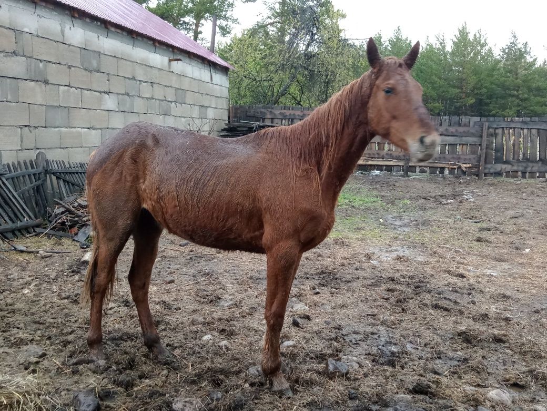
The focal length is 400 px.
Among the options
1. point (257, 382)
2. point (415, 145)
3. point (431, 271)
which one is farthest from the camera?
point (431, 271)

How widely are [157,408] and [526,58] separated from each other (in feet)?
104

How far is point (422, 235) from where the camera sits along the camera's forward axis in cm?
720

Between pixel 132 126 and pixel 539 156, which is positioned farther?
pixel 539 156

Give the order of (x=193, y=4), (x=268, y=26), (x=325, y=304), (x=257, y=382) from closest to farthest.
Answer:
1. (x=257, y=382)
2. (x=325, y=304)
3. (x=268, y=26)
4. (x=193, y=4)

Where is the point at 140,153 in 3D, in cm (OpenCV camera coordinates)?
(-105, -41, 312)

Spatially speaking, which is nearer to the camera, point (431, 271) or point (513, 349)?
point (513, 349)

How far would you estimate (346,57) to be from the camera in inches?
693

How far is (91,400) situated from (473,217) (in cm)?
811

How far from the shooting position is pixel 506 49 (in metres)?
31.2

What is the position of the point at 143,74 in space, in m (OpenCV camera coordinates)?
(-3.34, -3.37, 10.21)

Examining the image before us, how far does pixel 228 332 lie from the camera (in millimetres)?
3617

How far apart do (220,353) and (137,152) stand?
176 centimetres

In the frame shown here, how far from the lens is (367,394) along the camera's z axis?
2.76 meters

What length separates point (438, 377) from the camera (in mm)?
2990

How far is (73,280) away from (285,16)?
693 inches

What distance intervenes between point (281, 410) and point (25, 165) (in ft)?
21.8

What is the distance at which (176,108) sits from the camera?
38.6 feet

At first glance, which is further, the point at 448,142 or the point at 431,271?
the point at 448,142

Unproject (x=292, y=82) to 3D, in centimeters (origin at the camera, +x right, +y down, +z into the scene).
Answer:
(93, -594, 1934)

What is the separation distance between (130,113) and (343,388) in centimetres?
887

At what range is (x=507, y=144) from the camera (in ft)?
45.5

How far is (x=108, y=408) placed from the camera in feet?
8.40
